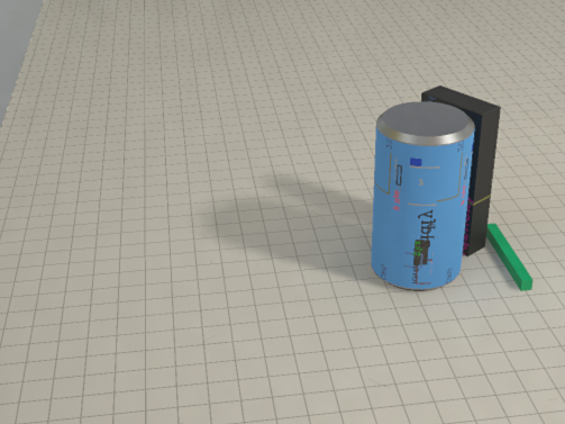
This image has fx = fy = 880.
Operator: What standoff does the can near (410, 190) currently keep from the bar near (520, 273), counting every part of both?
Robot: Roughly 34 mm.
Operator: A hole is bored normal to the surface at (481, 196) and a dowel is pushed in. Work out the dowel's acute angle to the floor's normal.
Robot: Roughly 90°.
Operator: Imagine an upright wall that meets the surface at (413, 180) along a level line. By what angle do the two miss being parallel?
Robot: Roughly 0°.
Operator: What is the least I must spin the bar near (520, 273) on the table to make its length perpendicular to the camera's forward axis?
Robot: Roughly 83°.
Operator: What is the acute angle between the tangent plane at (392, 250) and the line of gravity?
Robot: Roughly 0°.
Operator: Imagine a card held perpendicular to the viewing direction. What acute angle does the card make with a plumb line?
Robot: Roughly 30°.
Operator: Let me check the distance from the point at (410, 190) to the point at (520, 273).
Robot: Roughly 113 mm.
